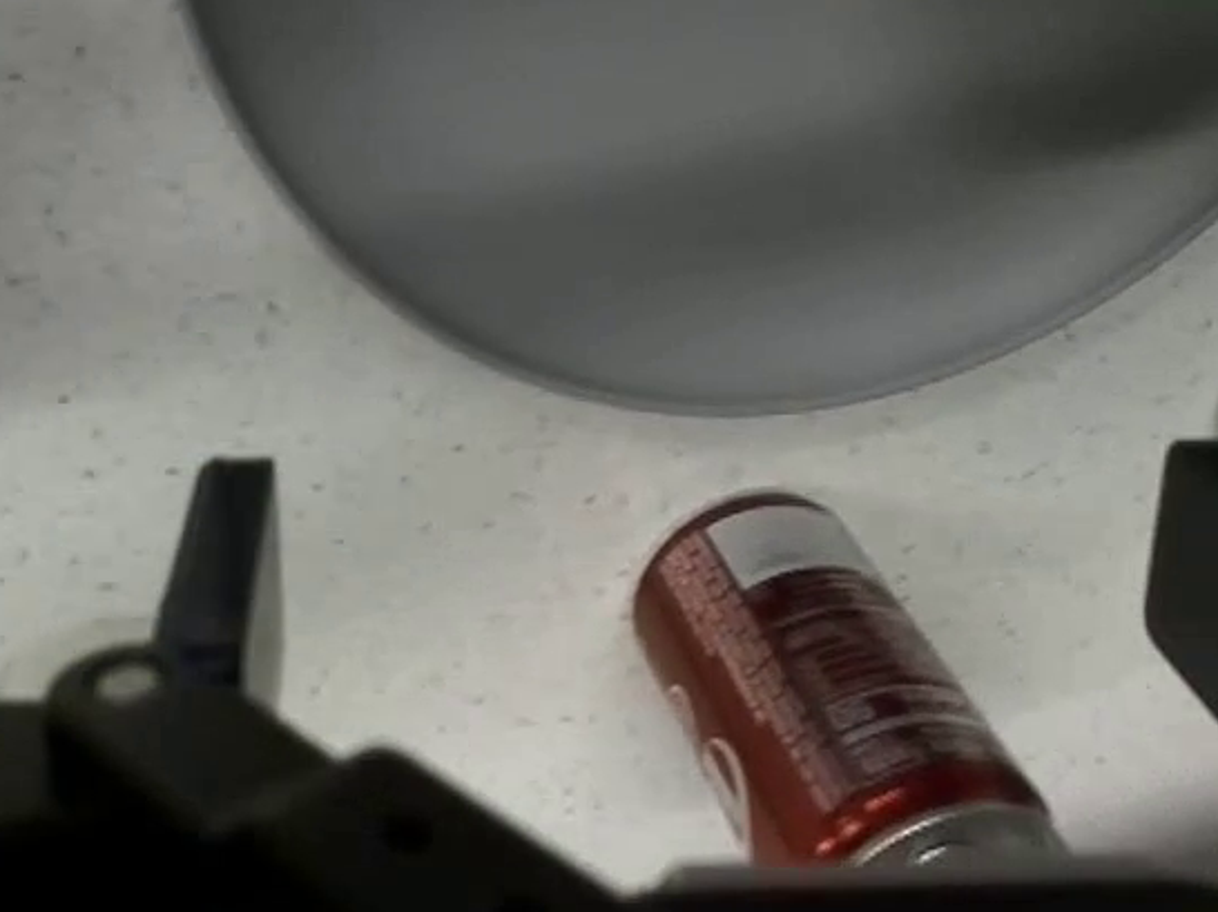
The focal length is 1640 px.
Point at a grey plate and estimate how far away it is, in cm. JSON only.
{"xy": [748, 90], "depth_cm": 33.2}
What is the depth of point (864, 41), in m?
0.332
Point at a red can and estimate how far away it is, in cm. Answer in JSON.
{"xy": [857, 765], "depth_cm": 31.7}
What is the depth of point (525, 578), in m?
0.388
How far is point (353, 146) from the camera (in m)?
0.319
